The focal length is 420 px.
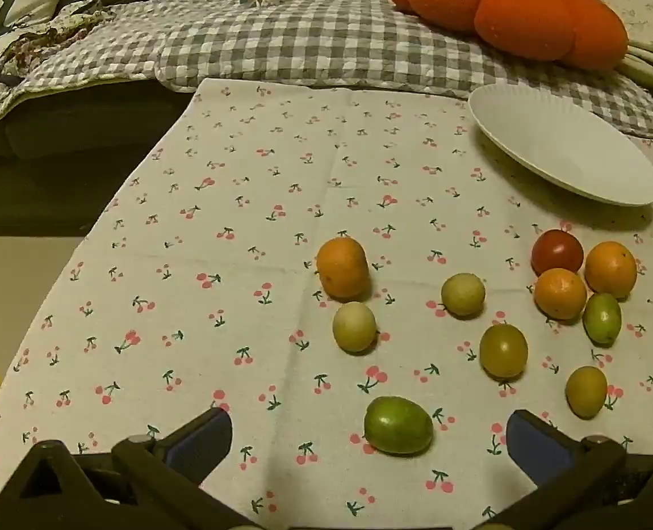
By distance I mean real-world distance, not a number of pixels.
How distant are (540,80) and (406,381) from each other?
447 mm

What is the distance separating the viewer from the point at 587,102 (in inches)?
17.53

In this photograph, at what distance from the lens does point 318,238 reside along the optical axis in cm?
30.1

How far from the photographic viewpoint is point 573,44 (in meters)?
0.417

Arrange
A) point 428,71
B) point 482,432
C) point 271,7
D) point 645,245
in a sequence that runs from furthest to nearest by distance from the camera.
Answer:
point 271,7
point 428,71
point 645,245
point 482,432

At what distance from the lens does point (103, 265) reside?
11.20 inches

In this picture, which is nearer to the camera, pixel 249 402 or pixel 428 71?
pixel 249 402

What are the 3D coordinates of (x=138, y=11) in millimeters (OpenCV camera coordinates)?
(-423, -568, 744)

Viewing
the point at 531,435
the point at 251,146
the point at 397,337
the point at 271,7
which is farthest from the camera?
the point at 271,7

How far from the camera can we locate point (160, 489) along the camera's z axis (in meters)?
0.071

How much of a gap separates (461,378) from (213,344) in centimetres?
14.5

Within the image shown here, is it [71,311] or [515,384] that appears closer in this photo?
[515,384]

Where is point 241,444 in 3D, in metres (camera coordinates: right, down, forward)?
(-0.045, 0.089, 0.197)

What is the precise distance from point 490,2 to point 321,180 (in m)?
0.325

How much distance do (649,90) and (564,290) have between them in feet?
2.143

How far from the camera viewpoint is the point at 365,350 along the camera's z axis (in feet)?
0.778

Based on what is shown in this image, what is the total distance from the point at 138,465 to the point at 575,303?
25.2cm

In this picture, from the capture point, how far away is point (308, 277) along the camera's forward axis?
0.903 feet

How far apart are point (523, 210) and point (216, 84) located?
1.210ft

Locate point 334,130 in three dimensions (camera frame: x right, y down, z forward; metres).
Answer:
(0.006, -0.136, 0.411)

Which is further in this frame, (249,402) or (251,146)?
(251,146)

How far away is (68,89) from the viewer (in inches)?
19.79

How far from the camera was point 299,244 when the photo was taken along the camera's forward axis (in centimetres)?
29.6
